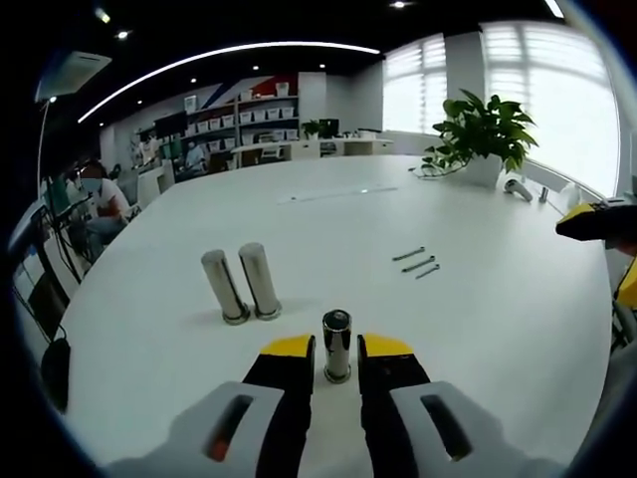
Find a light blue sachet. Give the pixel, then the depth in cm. I don't see any light blue sachet in this image.
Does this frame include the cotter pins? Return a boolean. True
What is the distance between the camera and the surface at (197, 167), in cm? Approx. 348cm
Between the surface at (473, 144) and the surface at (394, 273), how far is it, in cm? Approx. 63cm
